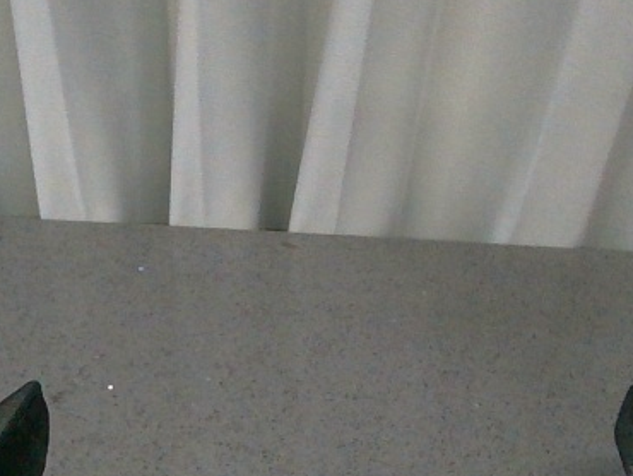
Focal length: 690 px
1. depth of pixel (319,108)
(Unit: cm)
Estimated at 61 cm.
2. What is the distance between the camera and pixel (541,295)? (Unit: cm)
About 62 cm from the camera.
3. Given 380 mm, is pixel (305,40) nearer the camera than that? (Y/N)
N
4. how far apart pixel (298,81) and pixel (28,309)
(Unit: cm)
Close to 31 cm.
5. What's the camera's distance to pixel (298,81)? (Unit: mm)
Roughly 626 mm.
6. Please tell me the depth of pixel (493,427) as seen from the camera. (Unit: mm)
It's about 468 mm away.
